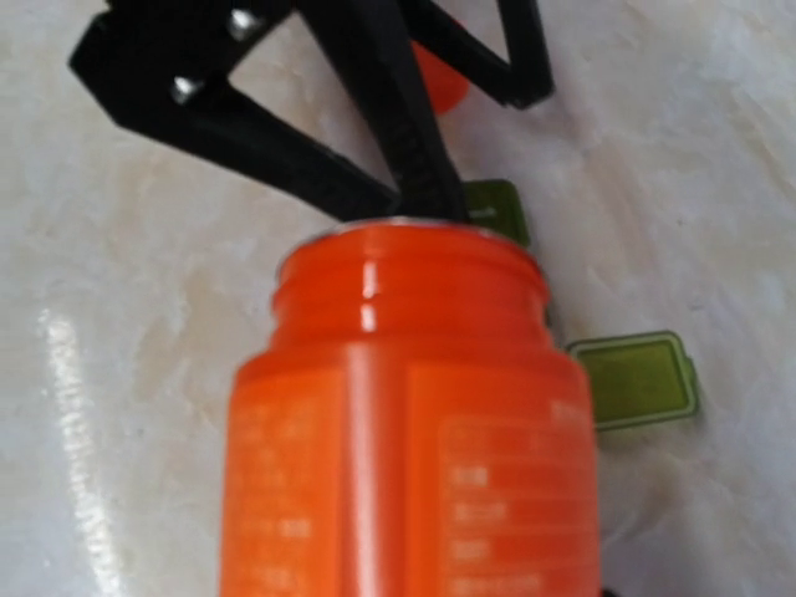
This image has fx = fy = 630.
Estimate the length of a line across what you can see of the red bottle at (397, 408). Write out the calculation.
Actual size ≈ 4.6 cm
Edge pixels: (229, 408), (590, 408)
Size in pixels = 590 - 229 = 361 px
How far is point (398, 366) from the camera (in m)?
0.067
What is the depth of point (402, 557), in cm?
6.1
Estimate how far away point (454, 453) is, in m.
0.064
